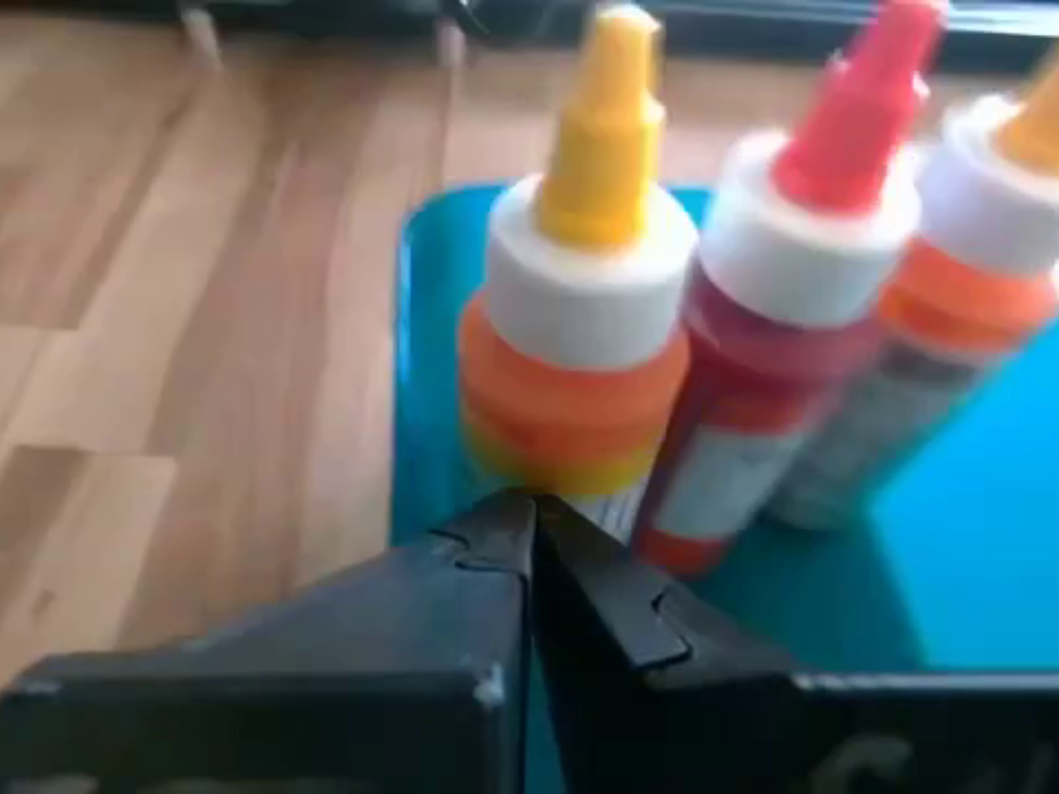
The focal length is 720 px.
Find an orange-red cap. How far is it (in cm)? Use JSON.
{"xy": [854, 129], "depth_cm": 8.8}
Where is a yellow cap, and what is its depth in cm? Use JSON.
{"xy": [594, 190], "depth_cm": 8.4}
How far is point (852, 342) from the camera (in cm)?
10.6
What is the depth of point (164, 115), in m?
0.271
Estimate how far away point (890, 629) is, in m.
0.160
